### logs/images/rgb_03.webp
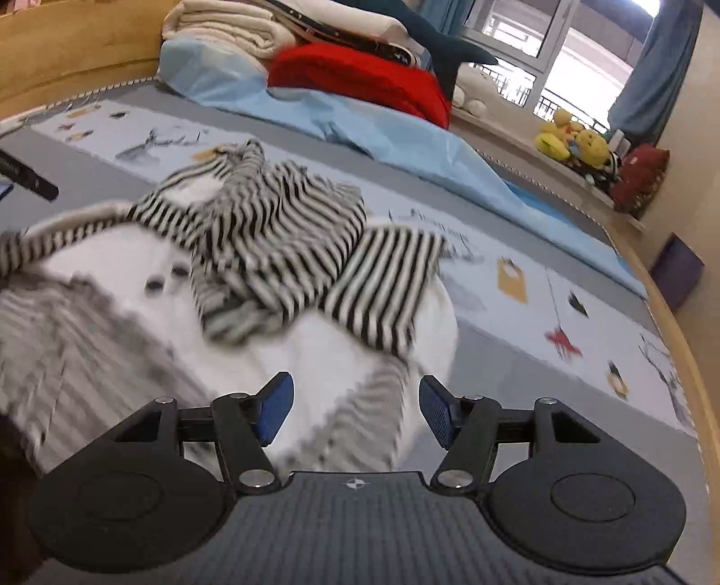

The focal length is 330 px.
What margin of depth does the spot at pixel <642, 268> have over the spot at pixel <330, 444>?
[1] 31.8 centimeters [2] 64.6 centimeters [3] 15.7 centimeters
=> [2] 64.6 centimeters
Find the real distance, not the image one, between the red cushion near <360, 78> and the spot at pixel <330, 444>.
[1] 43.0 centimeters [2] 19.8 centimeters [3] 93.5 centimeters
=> [3] 93.5 centimeters
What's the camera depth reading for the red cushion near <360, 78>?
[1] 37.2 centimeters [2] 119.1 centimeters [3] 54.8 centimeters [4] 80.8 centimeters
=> [4] 80.8 centimeters
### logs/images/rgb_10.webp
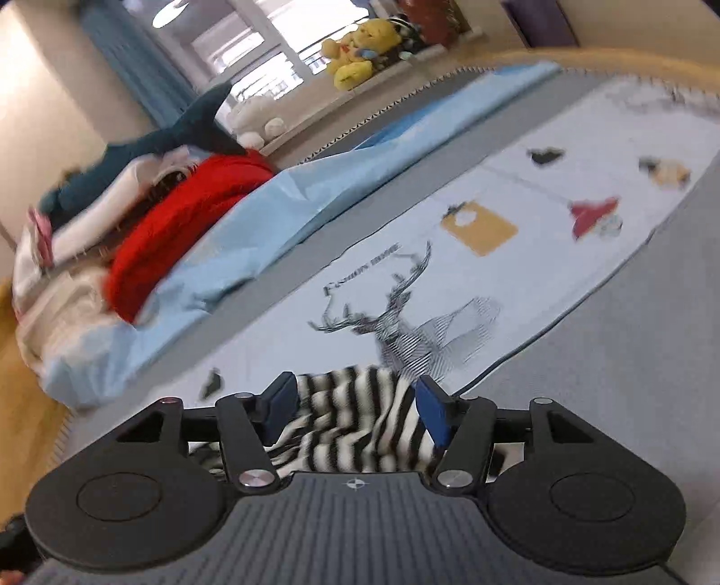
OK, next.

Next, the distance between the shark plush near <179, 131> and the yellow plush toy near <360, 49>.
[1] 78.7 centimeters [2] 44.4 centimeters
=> [1] 78.7 centimeters
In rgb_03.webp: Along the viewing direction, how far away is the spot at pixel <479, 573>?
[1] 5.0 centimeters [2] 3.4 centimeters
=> [2] 3.4 centimeters
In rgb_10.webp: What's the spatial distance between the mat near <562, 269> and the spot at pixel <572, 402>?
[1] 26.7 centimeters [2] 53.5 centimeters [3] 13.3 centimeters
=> [3] 13.3 centimeters
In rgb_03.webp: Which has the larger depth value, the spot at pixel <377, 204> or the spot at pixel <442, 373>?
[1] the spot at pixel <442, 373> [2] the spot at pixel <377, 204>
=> [2] the spot at pixel <377, 204>
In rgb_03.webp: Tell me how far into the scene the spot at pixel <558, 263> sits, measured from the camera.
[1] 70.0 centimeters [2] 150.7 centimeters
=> [1] 70.0 centimeters
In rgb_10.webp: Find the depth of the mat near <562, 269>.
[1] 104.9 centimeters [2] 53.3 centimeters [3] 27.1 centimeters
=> [3] 27.1 centimeters
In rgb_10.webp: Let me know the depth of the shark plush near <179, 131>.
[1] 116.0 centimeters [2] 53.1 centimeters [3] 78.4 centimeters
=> [3] 78.4 centimeters
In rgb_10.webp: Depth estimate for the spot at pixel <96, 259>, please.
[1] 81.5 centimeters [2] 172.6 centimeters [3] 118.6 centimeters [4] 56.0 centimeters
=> [1] 81.5 centimeters
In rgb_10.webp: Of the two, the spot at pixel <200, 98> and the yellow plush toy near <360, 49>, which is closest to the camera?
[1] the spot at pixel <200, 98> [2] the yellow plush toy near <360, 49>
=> [1] the spot at pixel <200, 98>
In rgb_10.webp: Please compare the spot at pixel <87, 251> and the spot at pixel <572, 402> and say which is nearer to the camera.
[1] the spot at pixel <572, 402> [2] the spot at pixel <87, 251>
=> [1] the spot at pixel <572, 402>
